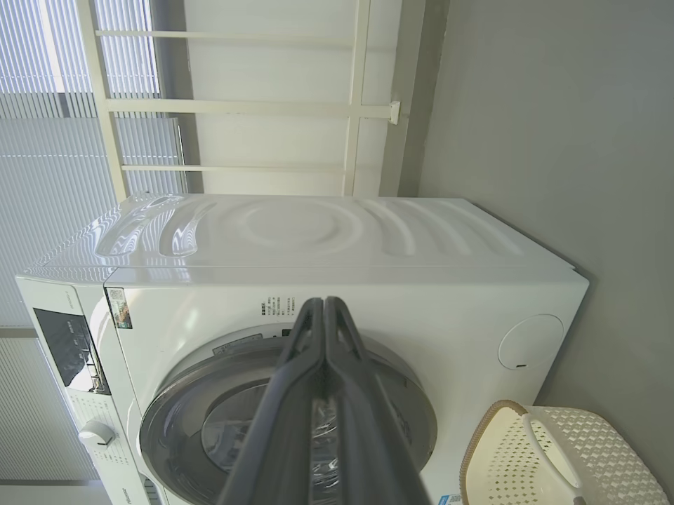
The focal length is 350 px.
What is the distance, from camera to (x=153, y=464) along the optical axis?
47.8 cm

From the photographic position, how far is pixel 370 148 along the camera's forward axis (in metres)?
1.121

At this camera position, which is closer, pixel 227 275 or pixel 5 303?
pixel 227 275

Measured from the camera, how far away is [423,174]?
1.039m

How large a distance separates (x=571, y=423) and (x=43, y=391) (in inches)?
70.78

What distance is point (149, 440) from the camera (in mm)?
461

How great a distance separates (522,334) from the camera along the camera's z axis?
0.501m

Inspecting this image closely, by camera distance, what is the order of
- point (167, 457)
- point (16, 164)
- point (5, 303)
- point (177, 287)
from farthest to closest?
point (5, 303), point (16, 164), point (167, 457), point (177, 287)

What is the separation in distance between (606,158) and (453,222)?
216mm

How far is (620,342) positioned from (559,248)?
16.0cm

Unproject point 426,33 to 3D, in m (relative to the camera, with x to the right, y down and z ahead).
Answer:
(0.236, -0.581, 0.910)

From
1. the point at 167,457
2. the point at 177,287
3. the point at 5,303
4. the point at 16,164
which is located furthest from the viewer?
the point at 5,303

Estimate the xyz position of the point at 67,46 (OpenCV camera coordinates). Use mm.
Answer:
(-722, -553, 840)

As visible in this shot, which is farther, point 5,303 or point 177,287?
point 5,303

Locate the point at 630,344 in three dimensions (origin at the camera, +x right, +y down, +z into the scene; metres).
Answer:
(0.364, 0.114, 0.442)

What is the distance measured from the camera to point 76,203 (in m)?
1.014

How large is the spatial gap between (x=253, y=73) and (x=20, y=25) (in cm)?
62.0

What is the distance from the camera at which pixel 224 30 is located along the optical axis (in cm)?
91.0

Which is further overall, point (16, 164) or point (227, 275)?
point (16, 164)

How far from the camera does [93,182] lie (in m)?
0.996

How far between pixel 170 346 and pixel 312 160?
78.9cm

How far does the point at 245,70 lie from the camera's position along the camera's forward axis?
37.70 inches

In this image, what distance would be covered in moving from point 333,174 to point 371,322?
750 millimetres
